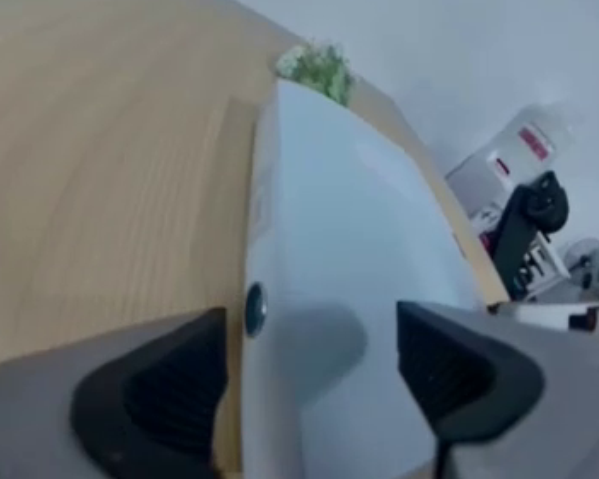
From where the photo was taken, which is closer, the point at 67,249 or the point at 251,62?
the point at 67,249

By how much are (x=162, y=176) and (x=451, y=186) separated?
1464 millimetres

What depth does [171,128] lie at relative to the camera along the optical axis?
195 mm

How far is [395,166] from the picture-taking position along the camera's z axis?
27.1 cm

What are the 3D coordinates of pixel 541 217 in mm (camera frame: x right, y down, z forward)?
(818, -33, 682)

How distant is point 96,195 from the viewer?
0.441ft

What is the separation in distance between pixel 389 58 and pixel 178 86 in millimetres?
822

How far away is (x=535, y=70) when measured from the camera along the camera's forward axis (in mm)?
738

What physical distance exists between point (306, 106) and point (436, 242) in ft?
0.56

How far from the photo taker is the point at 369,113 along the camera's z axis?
565 millimetres

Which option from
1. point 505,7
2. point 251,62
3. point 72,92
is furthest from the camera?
point 505,7

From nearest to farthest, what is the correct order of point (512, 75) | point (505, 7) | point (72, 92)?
point (72, 92), point (505, 7), point (512, 75)

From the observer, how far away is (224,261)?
6.68 inches

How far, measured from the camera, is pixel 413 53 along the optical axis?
70.9 centimetres

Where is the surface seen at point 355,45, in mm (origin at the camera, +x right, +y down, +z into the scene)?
(189, -635, 682)

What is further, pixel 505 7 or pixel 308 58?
pixel 505 7

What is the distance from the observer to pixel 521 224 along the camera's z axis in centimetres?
75.2

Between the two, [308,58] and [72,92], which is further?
[308,58]

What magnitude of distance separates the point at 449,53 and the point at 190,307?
1.10 metres

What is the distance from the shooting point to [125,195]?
14.7 centimetres

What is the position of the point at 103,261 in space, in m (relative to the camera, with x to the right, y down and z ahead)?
(-0.106, 0.016, 0.123)

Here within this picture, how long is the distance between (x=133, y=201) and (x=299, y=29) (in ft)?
2.61

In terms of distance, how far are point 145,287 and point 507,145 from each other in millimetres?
1501
